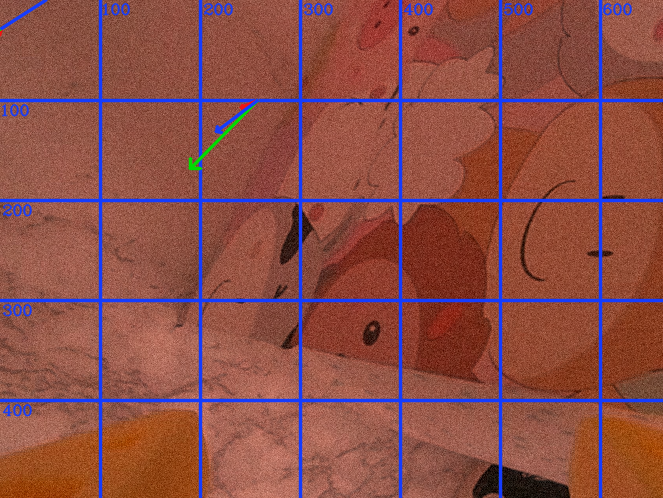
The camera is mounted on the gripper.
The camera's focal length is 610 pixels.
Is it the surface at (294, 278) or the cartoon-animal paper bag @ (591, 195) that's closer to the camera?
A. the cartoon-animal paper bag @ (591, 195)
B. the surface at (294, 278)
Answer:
A
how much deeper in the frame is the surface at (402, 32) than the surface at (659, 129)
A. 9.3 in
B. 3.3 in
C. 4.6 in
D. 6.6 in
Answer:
B
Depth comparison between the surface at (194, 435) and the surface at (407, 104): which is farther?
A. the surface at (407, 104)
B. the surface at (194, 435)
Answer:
A
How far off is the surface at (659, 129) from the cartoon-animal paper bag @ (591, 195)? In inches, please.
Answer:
0.6 in
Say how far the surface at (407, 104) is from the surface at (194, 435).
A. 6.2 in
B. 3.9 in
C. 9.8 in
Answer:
B
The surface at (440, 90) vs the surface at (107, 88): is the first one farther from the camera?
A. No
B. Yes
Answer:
A
